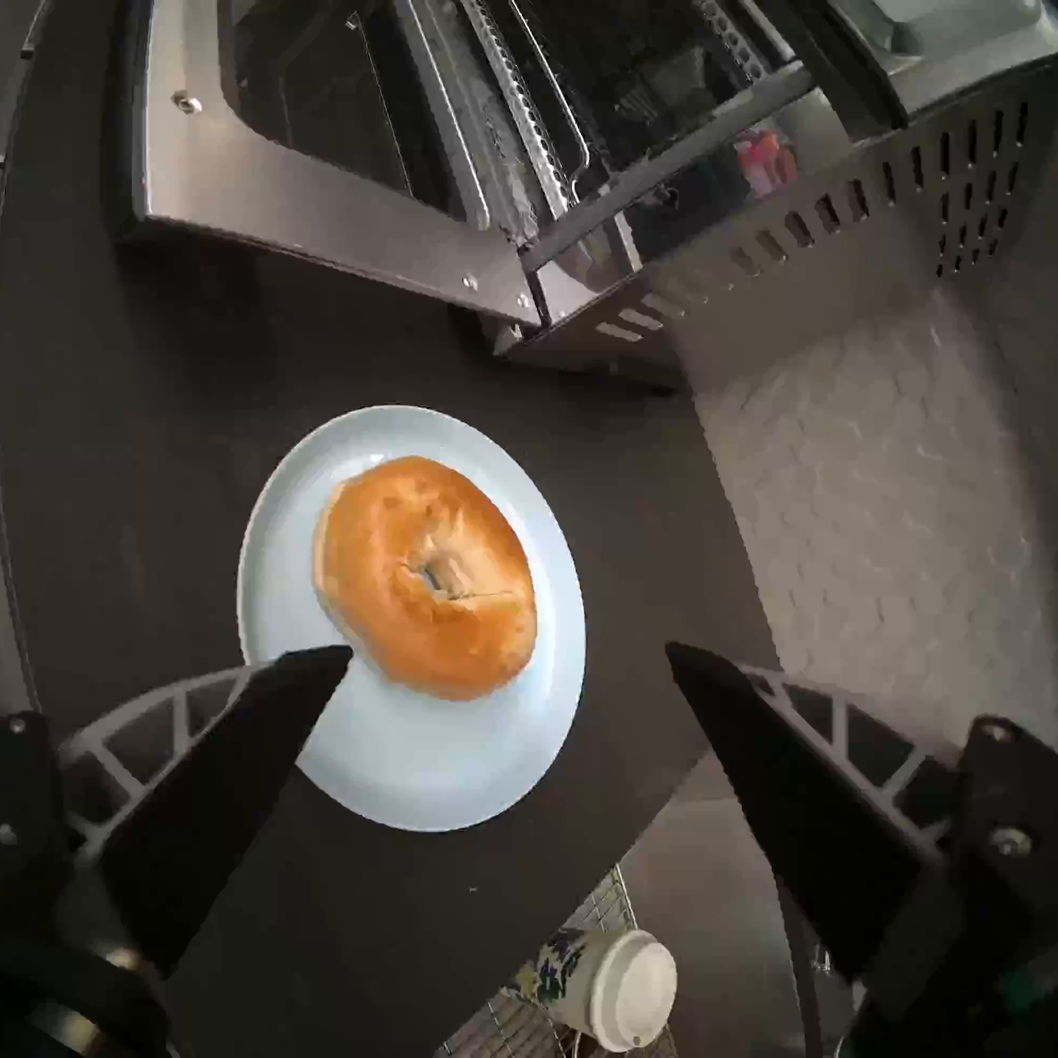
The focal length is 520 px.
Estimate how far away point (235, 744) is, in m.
0.078
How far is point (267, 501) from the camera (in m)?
0.183
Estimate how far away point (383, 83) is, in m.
0.332
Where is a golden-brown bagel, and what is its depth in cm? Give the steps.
Position in the image: (418, 567)
Endpoints: (346, 481), (510, 678)
Size in pixels = sqrt((510 - 346)^2 + (678 - 481)^2) = 256 px
Real size: about 10.4 cm
Distance from the camera = focal length * real size / size in pixels = 520 * 10.4 / 256 = 21.1 cm
